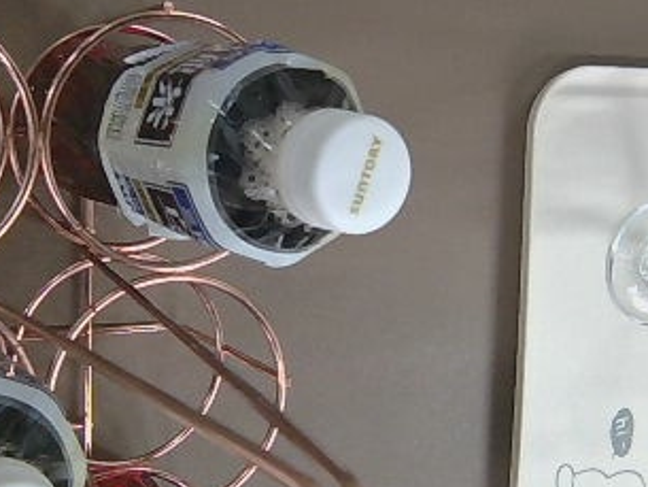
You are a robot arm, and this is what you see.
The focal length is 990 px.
How much distance separates the camera from the point at (385,345)?
roughly 19.6 inches

Identify whichever of the point at (419,294) and the point at (298,92) lies farther from the camera.
the point at (419,294)

Compute the depth of the point at (324,160) in camera coordinates.
roughly 9.4 inches

i need the depth for the point at (591,66)
roughly 20.4 inches

State how much farther from the camera the point at (300,9) is than the point at (3,164).
roughly 2.4 inches

Please compute the straight-line distance between the point at (324,160) and the point at (591,66).
roughly 12.5 inches

